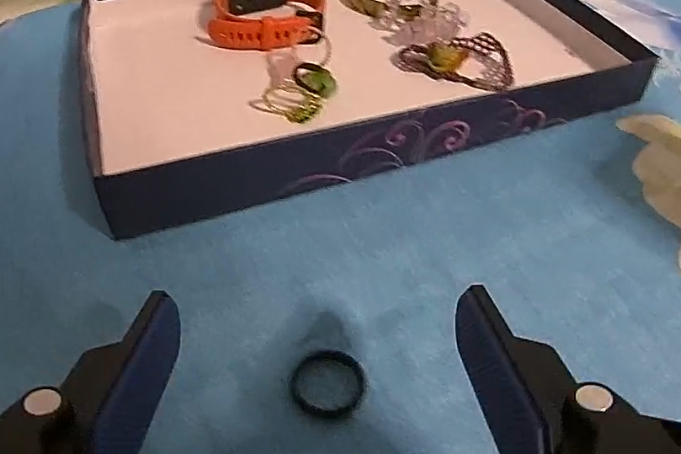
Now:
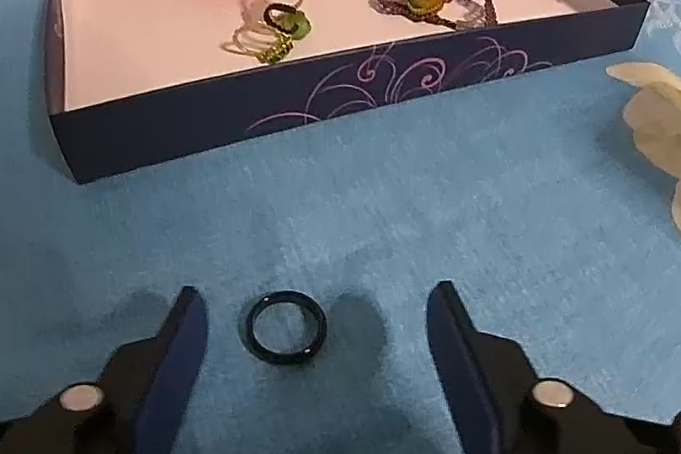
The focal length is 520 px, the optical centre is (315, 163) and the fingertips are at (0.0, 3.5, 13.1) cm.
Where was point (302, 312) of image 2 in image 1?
[342, 369]
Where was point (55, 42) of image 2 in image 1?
[88, 97]
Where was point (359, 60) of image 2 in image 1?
[389, 125]
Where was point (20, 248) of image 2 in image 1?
[60, 303]
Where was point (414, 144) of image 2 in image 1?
[439, 204]
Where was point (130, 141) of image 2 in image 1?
[169, 201]
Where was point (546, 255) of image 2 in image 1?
[564, 308]
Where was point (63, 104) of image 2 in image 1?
[103, 165]
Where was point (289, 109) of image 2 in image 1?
[323, 172]
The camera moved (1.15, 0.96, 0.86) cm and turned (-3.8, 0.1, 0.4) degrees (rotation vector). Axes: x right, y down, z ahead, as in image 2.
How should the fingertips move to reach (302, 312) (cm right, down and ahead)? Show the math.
Match in image 1: (342, 369)
Lens distortion: small
Corrected for the turn = (342, 369) rotated by (3.8, -0.1, -0.4) degrees = (342, 330)
Parallax in x = 342 − 302 = 40 px
Pixels from centre = 342 − 315 = 27 px
Depth = (focal length × move right − pixels from centre × move ahead) ÷ parallax = (520 × 1.15 − 27 × 0.86) ÷ 40 = (598 − 23.22) ÷ 40 = 574.78 ÷ 40 = 14.4 cm
Right of the camera = (x − centre x) × depth ÷ focal length = (302 − 315) × 14.4 ÷ 520 = -0.4 cm
Down from the camera = (y − centre y) × depth ÷ focal length = (312 − 163) × 14.4 ÷ 520 = 4.1 cm
From the fingertips = (right, down, depth) − fingertips = (-0.4, 4.1, 14.4) − (0.0, 3.5, 13.1) = (-0.4, 0.6, 1.3) cm
Would closing now pinch that exact spot? maybe
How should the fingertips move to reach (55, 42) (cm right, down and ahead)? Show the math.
Match in image 1: (88, 97)
Lens distortion: too large to triangulate
Depth ≈ 19.0 cm
Right of the camera ≈ -10.7 cm
Down from the camera ≈ -5.0 cm
From the fingertips = (right, down, depth) − fingertips = (-10.7, -5.0, 19.0) − (0.0, 3.5, 13.1) = (-10.7, -8.5, 5.9) cm
Would closing now pinch that exact spot? no
